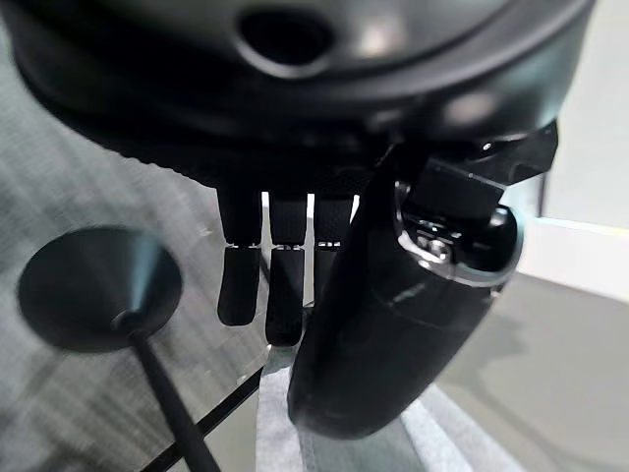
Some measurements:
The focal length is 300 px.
Q1. What depth does the camera see the point at (320, 450) at in cm?
A1. 10.5 cm

Q2. In the actual world, the point at (145, 146) is how far from the point at (320, 450) in cm?
A2. 10.7 cm

Q3. Which object lies further away from the lens, the point at (343, 57) or the point at (285, 445)?
A3. the point at (285, 445)

